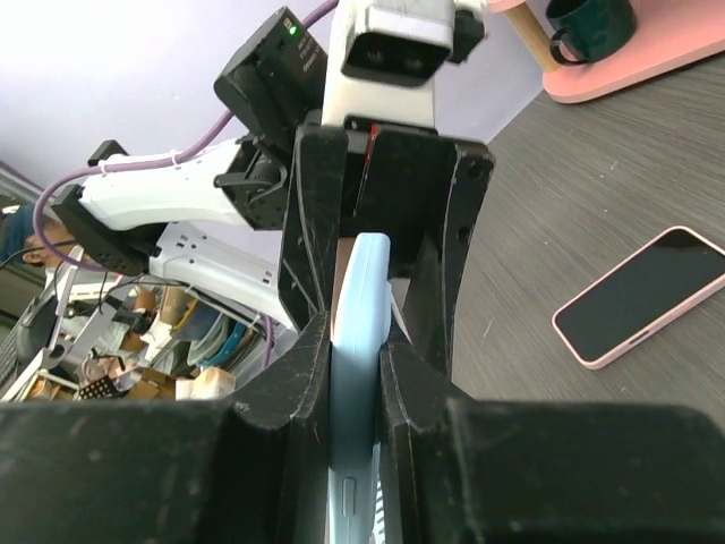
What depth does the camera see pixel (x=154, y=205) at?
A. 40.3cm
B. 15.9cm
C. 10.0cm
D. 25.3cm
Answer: A
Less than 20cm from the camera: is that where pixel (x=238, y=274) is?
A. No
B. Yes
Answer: A
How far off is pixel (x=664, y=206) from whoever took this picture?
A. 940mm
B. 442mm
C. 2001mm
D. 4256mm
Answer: B
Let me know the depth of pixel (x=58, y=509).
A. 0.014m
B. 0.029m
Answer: B
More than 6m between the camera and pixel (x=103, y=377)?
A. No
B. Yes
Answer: A
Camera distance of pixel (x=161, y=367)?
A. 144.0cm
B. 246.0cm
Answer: A
